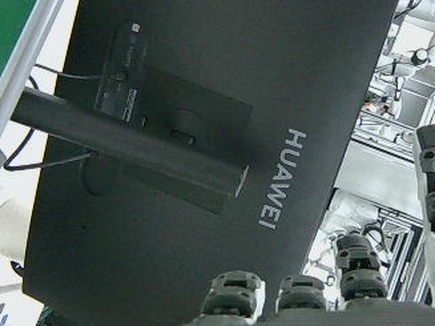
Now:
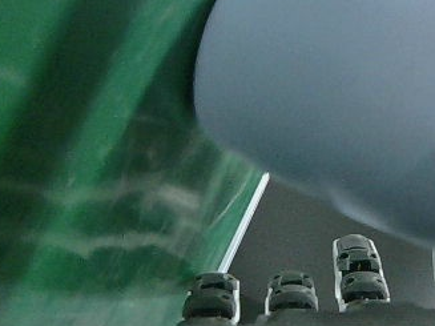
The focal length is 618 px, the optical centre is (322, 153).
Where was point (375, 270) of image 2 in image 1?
on the gripper
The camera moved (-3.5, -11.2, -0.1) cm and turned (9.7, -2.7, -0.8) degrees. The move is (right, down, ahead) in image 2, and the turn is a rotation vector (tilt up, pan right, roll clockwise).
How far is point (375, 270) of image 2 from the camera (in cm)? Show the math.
Match in image 1: it moves with the camera, so can't triangulate
Depth ≈ 20.5 cm
